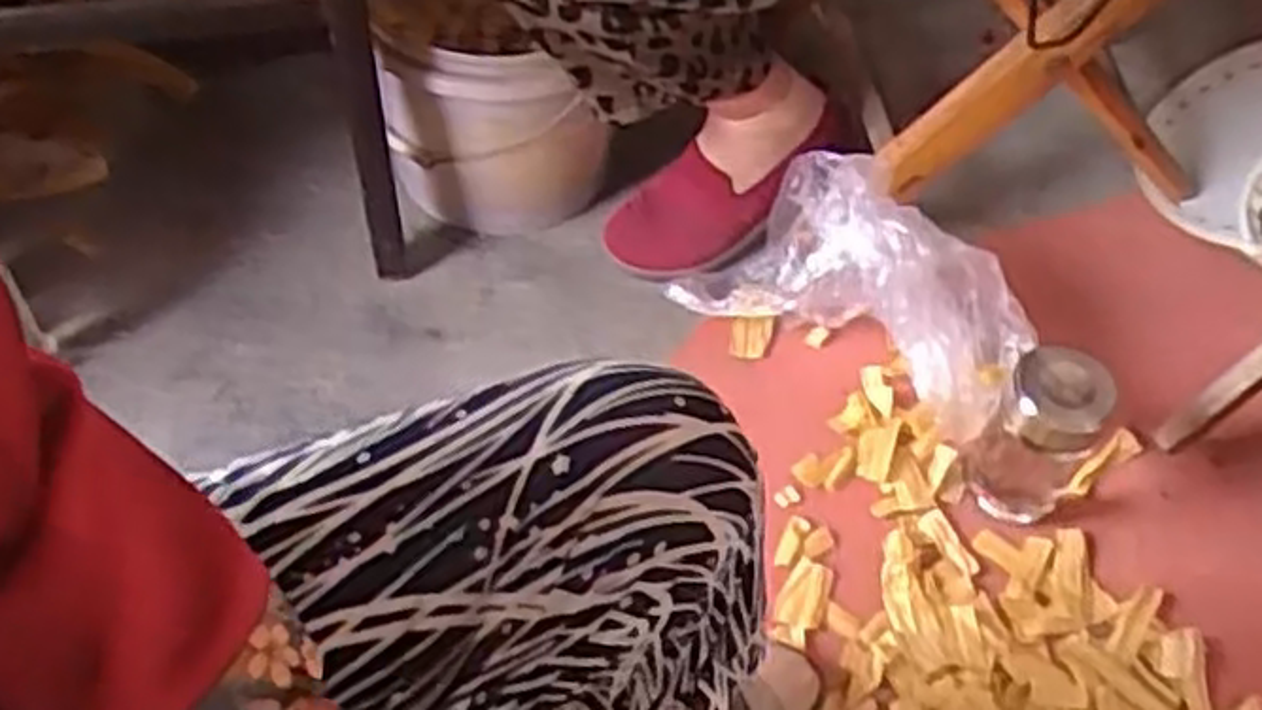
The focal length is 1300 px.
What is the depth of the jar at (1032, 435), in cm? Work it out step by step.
Endpoints: (1090, 354), (992, 517)
Physical size ≈ 14.2 cm
Size in pixels = sqrt((1090 - 992)^2 + (517 - 354)^2) = 190 px
Depth = focal length * physical size / size in pixels = 1300 * 14.2 / 190 = 97.2 cm
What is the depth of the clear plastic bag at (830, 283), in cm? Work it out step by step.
Endpoints: (669, 282), (978, 436)
Physical size ≈ 27.4 cm
Size in pixels = sqrt((978 - 669)^2 + (436 - 282)^2) = 345 px
Depth = focal length * physical size / size in pixels = 1300 * 27.4 / 345 = 103.2 cm
